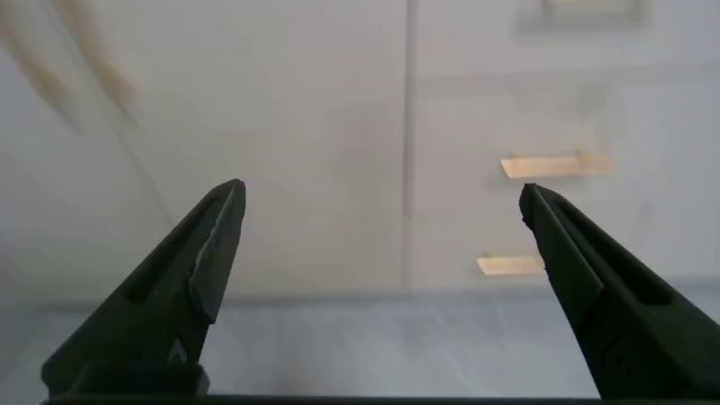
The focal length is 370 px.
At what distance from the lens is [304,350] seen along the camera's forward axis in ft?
2.56

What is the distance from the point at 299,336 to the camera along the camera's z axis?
0.80 m

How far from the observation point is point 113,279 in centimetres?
72.4

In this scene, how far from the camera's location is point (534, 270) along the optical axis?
731 millimetres

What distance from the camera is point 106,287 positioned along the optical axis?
0.74 m

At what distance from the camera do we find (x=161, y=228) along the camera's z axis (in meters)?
0.63

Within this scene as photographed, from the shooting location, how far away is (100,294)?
29.92 inches

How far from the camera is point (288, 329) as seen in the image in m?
0.81
